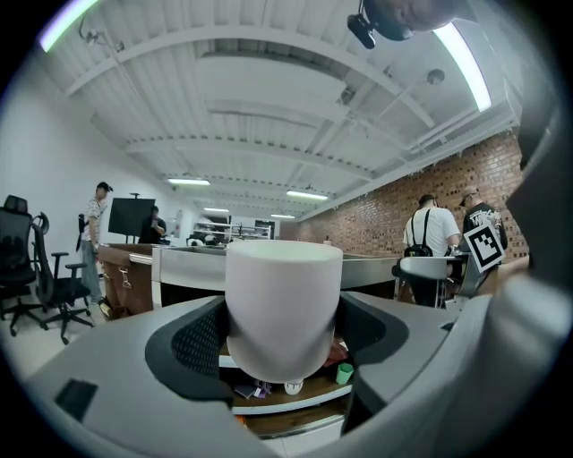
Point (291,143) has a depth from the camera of 2.276 m.
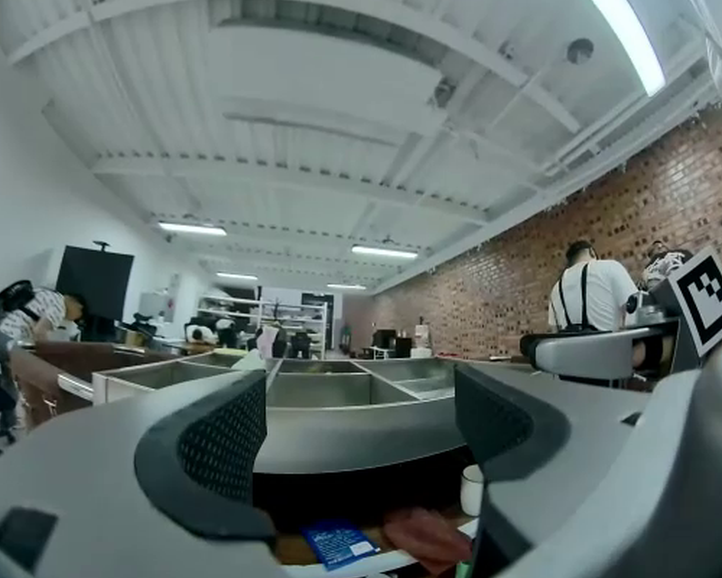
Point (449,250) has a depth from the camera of 3.978 m.
